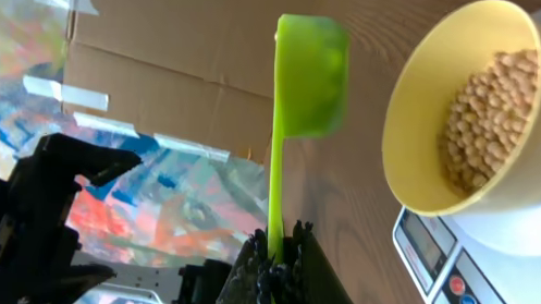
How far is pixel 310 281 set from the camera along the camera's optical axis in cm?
6.7

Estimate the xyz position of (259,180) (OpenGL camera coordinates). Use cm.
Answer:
(-3.5, -9.0, -114.3)

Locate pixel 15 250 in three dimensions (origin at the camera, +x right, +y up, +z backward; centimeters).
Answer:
(-19.4, -7.5, -27.0)

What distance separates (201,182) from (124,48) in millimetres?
461

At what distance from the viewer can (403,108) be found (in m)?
0.248

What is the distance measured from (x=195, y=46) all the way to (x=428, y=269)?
82.0 centimetres

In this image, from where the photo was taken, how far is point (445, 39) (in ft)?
0.713

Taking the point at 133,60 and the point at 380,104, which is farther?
the point at 133,60

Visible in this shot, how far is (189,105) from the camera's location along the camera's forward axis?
39.73 inches

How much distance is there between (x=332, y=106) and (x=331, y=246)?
398mm

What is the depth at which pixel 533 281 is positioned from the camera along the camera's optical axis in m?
0.185

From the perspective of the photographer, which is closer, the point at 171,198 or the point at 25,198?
the point at 25,198

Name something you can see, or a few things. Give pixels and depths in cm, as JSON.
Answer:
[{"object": "bowl", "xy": [486, 106], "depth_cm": 21.0}, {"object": "scoop", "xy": [308, 72], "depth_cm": 11.1}]

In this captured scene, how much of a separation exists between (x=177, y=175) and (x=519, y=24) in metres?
1.046

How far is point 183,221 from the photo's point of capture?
1.205 meters

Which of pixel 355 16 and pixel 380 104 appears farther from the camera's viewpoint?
pixel 355 16

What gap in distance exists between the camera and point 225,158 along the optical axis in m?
1.101

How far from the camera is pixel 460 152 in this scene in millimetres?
223
